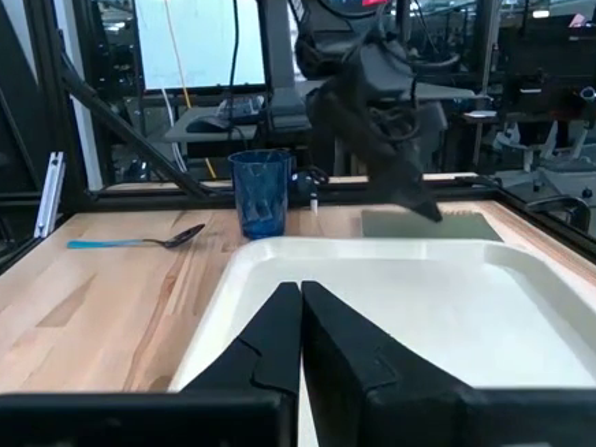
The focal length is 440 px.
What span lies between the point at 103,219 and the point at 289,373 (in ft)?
2.353

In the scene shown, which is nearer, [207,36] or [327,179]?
[327,179]

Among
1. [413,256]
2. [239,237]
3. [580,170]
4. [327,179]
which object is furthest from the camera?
[580,170]

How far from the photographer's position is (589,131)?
10.752 feet

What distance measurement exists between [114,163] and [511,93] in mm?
2036

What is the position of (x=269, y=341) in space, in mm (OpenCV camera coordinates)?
(-5, 19, 73)

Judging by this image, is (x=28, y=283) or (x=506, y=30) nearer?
(x=28, y=283)

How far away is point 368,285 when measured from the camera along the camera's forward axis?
1.629ft

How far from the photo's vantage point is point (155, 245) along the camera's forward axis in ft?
1.978

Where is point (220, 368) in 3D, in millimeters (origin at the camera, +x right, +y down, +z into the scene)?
(-11, 21, 63)

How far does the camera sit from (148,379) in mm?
352

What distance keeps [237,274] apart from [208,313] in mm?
87

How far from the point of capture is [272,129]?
2.245ft

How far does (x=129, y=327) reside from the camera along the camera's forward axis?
16.51 inches

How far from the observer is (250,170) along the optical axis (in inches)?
22.90

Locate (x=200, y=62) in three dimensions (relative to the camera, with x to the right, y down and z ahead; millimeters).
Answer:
(-683, -1122, 3041)

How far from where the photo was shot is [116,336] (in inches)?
15.93

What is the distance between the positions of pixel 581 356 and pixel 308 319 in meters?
0.391

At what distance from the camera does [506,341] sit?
40.4 centimetres

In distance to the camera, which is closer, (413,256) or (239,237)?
(413,256)

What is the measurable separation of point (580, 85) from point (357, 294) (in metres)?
2.334

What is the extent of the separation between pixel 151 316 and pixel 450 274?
0.334m

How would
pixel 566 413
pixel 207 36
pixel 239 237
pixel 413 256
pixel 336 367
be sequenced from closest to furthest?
1. pixel 566 413
2. pixel 336 367
3. pixel 413 256
4. pixel 239 237
5. pixel 207 36
